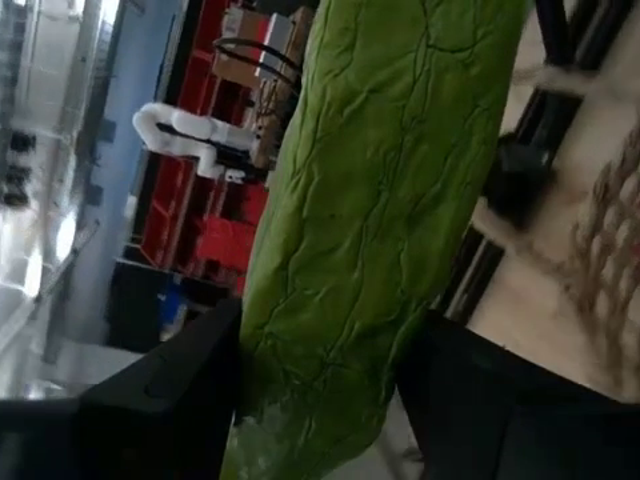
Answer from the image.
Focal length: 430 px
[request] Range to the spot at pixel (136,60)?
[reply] The depth is 410 centimetres.
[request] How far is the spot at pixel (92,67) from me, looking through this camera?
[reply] Maybe 401 centimetres.
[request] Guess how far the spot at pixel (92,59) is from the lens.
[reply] It's about 399 centimetres away.
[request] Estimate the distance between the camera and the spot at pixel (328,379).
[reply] Looks like 9 centimetres.
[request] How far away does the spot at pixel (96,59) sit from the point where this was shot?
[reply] Roughly 400 centimetres.
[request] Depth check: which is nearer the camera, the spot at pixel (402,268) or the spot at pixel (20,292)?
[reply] The closer one is the spot at pixel (402,268).
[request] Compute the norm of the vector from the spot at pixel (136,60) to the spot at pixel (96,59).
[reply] Just about 37 centimetres.
